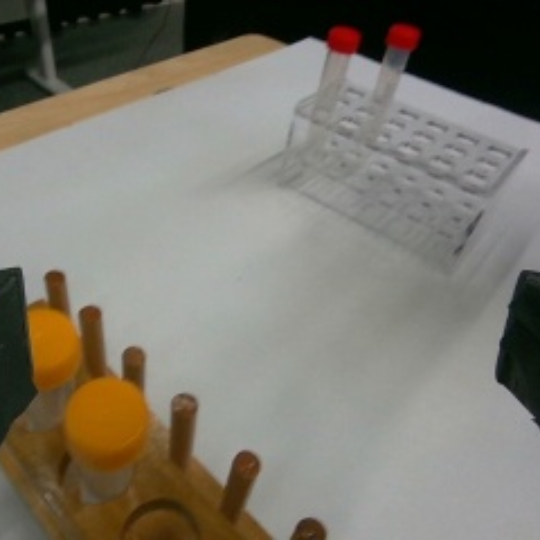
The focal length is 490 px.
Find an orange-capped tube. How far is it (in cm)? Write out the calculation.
Pixel: (106, 410)
Edge pixels: (66, 438), (147, 438)
Size in pixels = 147 - 66 = 81 px
True size ≈ 1.9 cm
Depth = focal length × true size / size in pixels = 490 × 1.9 / 81 = 11.5 cm
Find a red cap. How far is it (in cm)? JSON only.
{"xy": [343, 37], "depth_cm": 33.2}
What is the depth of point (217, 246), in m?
0.357
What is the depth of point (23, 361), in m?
0.083
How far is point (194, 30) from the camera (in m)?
1.526
